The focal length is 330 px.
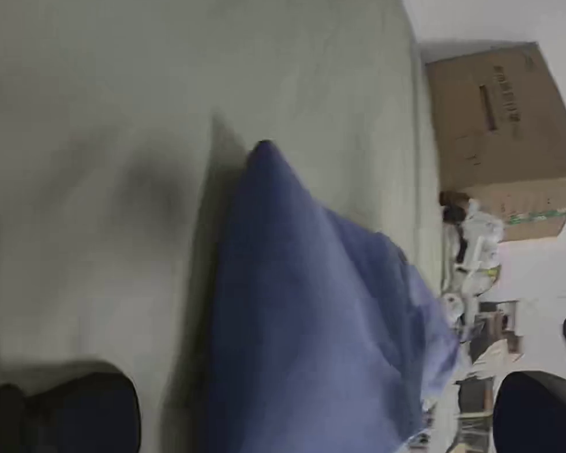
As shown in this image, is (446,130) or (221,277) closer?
(221,277)

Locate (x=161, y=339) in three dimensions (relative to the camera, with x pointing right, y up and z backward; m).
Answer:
(-0.041, -0.038, -0.102)

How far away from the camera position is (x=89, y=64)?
0.084 meters

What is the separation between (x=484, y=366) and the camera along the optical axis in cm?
216.5

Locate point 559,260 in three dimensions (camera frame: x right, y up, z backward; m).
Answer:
(2.784, -0.354, -2.510)

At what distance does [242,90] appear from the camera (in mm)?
148

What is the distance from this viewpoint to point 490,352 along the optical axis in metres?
2.128

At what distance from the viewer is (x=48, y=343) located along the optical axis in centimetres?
7.0

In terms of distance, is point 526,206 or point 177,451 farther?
point 526,206

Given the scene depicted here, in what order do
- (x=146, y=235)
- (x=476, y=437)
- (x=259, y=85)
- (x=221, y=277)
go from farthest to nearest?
(x=476, y=437), (x=259, y=85), (x=221, y=277), (x=146, y=235)

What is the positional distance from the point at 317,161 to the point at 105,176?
0.143 m

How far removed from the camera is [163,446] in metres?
0.093

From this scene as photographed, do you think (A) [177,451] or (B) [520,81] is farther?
(B) [520,81]

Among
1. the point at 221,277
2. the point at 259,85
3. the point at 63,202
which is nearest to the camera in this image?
the point at 63,202

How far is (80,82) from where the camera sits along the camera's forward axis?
0.081 metres

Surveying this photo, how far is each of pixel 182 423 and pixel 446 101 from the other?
123.9 centimetres

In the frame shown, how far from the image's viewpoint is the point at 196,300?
117 mm

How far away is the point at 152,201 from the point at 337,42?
24.3 cm

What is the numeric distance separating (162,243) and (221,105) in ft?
0.219

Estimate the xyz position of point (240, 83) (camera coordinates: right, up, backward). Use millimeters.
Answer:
(-21, 68, -148)

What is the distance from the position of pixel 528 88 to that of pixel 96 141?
1.288 m

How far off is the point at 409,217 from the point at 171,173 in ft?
1.295

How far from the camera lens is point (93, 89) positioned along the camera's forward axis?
0.086 meters
